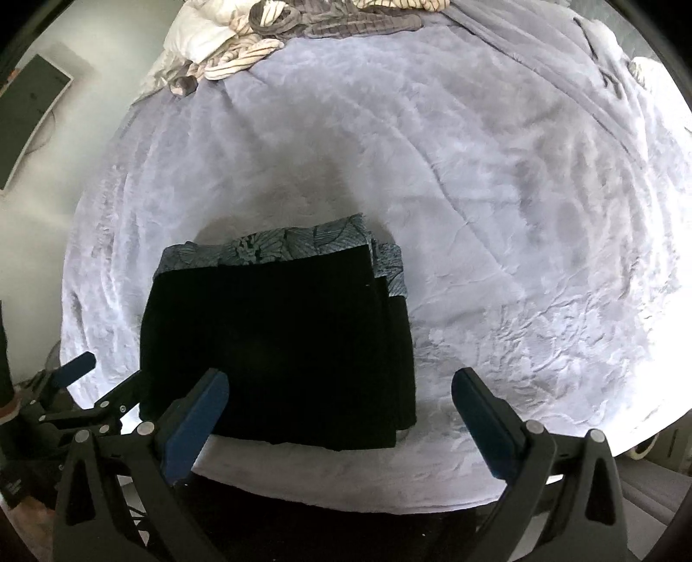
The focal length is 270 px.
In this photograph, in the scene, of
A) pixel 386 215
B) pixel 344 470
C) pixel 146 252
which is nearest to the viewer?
pixel 344 470

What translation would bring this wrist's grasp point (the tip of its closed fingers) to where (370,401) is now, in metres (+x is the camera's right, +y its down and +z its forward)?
(0.022, 0.041, 0.051)

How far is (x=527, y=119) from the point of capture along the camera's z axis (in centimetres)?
25.6

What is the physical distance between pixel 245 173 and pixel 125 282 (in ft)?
0.923

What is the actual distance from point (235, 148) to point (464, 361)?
0.415 metres

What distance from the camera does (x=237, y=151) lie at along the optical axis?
338mm

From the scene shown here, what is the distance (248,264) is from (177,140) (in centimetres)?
39.1

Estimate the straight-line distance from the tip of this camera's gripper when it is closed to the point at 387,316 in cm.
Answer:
8.9

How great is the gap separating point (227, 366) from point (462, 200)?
29.8cm

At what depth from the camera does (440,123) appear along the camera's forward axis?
0.280 metres

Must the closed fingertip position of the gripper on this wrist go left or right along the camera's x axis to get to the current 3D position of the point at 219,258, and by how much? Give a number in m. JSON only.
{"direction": "left", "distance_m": 0.120}

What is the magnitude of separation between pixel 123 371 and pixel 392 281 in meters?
0.420

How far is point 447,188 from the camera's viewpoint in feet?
0.888

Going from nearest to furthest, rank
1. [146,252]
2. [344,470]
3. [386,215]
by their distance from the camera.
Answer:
[344,470], [386,215], [146,252]

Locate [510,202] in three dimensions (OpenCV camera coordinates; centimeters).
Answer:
(20.2, -10.9, 25.1)

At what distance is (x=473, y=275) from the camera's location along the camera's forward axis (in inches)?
9.66

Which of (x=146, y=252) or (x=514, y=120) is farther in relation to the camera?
(x=146, y=252)

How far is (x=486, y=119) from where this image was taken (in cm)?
26.8

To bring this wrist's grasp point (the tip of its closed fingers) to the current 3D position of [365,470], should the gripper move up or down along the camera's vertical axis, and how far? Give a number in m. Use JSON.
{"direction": "down", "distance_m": 0.134}

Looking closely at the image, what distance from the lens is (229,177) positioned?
1.088 feet

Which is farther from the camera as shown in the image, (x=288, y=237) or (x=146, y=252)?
(x=146, y=252)

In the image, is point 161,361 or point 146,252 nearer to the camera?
point 161,361

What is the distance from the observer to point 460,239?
0.841 ft

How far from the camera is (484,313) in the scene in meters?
0.234

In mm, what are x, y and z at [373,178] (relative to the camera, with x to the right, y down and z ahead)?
(40, -136, 289)

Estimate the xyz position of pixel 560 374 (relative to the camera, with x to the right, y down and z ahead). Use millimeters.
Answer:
(232, 84, 195)

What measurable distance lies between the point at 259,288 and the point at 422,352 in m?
0.163
